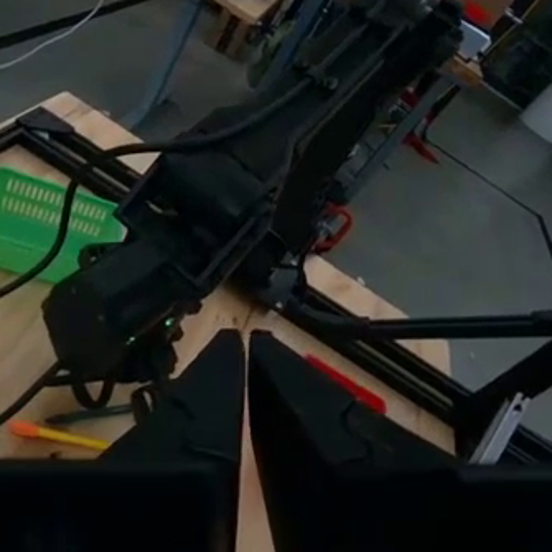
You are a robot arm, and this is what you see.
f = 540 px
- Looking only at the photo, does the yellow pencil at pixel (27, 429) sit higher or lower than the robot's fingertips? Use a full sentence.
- In the photo, the yellow pencil at pixel (27, 429) appears lower than the robot's fingertips.
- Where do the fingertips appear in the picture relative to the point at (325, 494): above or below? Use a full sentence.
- In the picture, the fingertips are above the point at (325, 494).
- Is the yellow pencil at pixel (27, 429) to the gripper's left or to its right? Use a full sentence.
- For alignment with the yellow pencil at pixel (27, 429), the direction of travel is left.
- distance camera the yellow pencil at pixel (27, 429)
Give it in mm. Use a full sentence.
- From the lens, the yellow pencil at pixel (27, 429) is about 460 mm away.
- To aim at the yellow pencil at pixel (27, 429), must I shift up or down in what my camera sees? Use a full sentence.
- To line up on the yellow pencil at pixel (27, 429), the camera view shows the gripper should go down.
